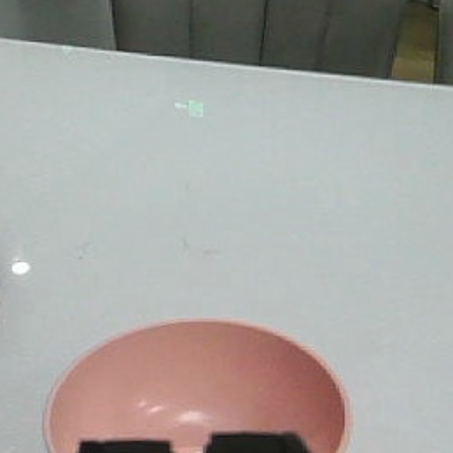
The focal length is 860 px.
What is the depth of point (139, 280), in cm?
57.9
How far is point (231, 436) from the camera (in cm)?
10.8
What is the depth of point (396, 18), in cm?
124.3
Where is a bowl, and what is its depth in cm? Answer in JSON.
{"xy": [177, 383], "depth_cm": 44.0}
